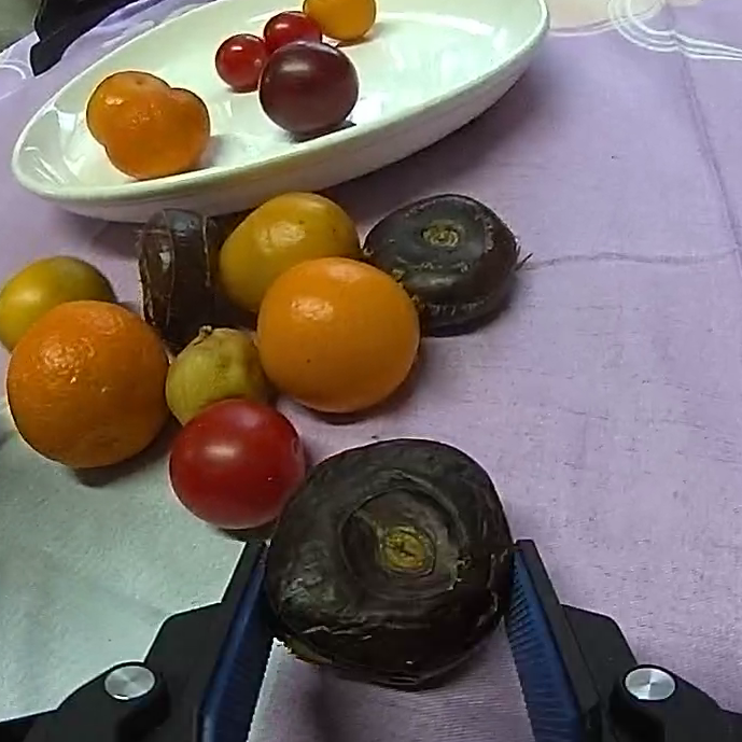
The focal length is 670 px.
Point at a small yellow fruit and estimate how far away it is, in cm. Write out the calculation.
Position in the image: (218, 368)
Endpoints: (165, 384), (259, 360)
Size in the image = sqrt((259 - 165)**2 + (384 - 360)**2) = 97 px
Real size ~ 2.4 cm
Depth = focal length * real size / size in the image = 670 * 2.4 / 97 = 16.6 cm
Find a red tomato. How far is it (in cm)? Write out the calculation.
Position in the image: (236, 465)
Endpoints: (200, 517), (272, 408)
Size in the image = sqrt((272 - 200)**2 + (517 - 408)**2) = 131 px
Real size ~ 2.9 cm
Depth = focal length * real size / size in the image = 670 * 2.9 / 131 = 14.8 cm
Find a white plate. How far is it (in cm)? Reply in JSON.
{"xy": [457, 32], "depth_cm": 30.1}
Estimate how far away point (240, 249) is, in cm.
17.8
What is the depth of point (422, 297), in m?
0.172
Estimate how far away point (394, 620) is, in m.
0.102
